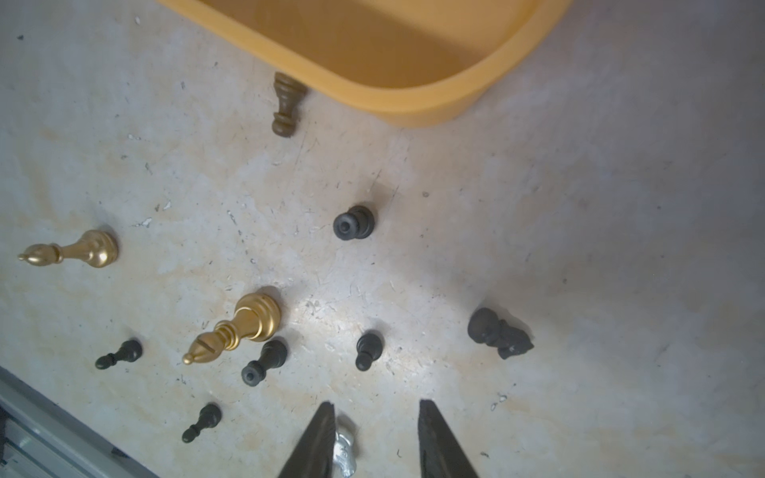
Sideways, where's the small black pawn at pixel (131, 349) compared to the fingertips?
Close to 18.4 cm left.
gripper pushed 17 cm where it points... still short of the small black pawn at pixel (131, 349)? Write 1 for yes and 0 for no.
0
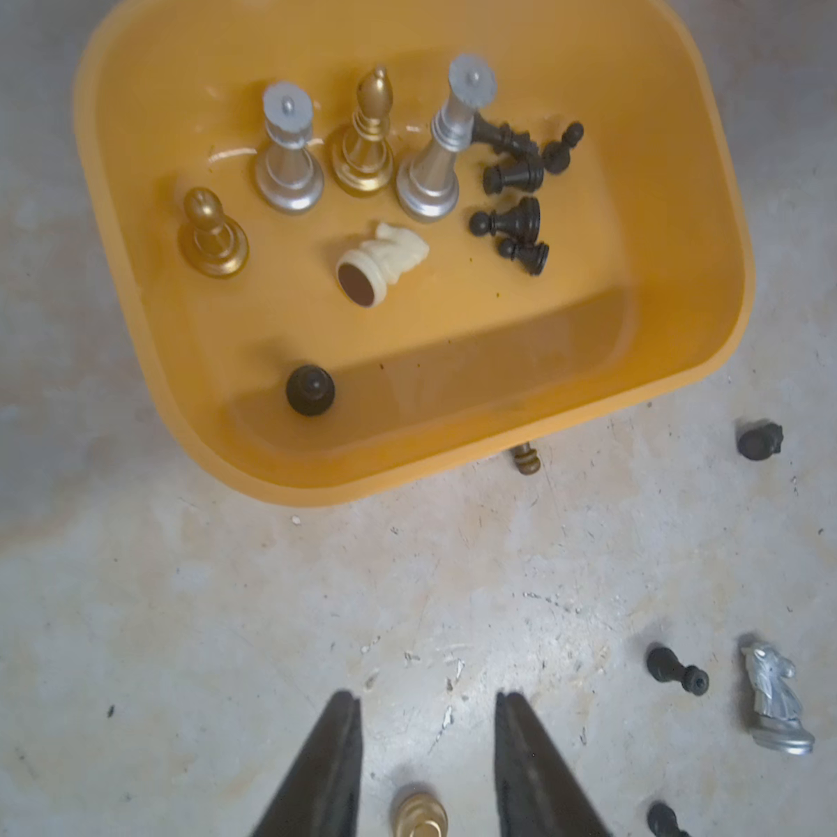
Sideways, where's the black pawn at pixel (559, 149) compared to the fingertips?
Close to 7.7 cm right.
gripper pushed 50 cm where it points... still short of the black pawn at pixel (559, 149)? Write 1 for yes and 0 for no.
0
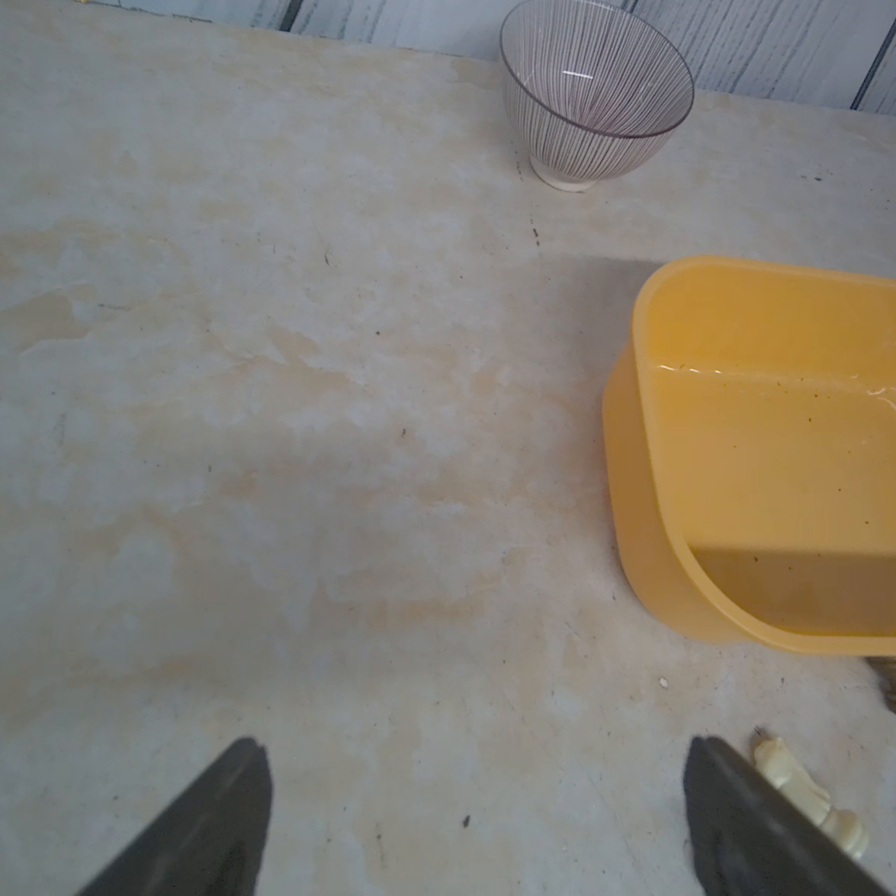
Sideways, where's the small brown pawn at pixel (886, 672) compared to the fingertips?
Close to 19.7 cm right.
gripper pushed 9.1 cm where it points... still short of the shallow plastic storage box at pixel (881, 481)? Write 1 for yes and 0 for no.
1
